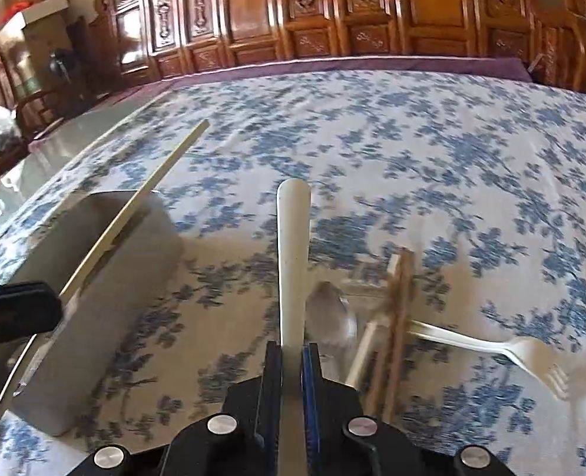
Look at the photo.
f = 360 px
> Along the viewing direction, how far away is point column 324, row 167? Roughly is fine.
around 365 mm
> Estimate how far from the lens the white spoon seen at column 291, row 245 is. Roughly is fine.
around 139 mm
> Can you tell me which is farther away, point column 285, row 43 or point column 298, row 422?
point column 285, row 43
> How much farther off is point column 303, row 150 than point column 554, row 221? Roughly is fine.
around 159 mm
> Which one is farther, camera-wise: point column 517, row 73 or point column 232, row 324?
point column 517, row 73
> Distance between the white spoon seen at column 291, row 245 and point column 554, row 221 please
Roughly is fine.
around 246 mm
